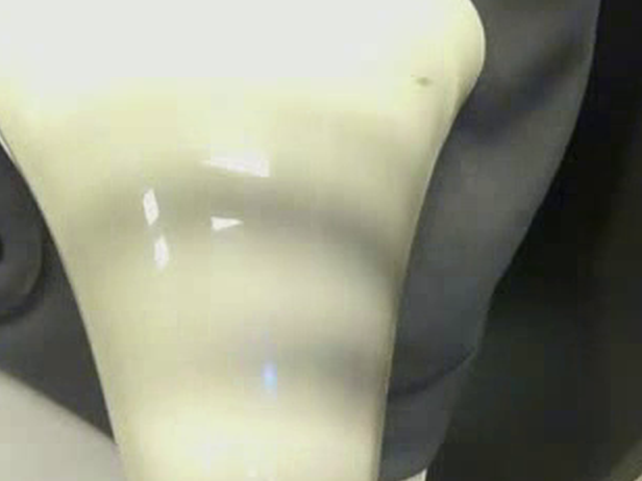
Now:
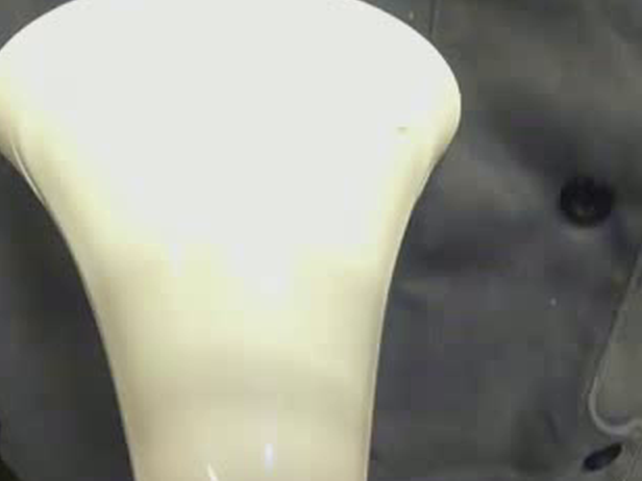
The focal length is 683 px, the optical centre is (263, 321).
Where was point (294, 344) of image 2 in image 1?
moved
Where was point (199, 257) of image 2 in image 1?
moved
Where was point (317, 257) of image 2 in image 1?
moved
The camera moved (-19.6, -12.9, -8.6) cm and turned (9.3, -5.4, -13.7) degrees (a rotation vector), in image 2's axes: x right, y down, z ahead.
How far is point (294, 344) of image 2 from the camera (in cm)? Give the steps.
Match in image 1: it moved, so can't triangulate
Estimated depth ~ 10.8 cm
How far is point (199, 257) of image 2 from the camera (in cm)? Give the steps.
Match in image 1: it moved, so can't triangulate
Estimated depth ~ 10.6 cm
